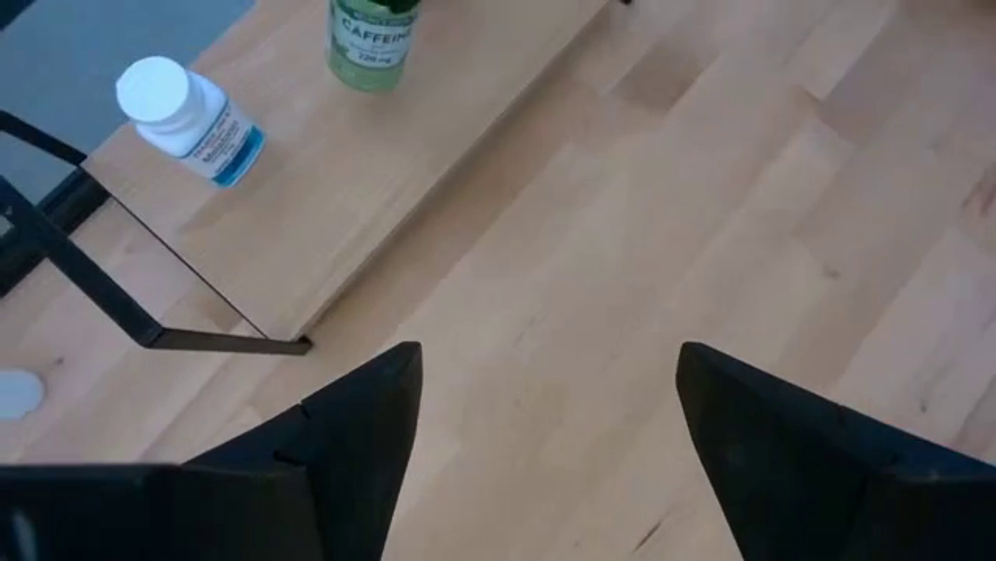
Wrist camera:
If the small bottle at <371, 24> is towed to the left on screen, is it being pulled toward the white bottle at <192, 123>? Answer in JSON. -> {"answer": "yes"}
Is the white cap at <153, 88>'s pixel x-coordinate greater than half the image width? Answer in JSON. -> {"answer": "no"}
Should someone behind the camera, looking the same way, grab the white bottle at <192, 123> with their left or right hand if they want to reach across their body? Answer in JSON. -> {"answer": "right"}
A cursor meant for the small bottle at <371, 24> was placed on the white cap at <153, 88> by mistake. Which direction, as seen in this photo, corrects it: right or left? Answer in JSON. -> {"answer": "right"}
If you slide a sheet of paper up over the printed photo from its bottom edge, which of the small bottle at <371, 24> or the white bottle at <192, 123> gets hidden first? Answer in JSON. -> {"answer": "the white bottle"}
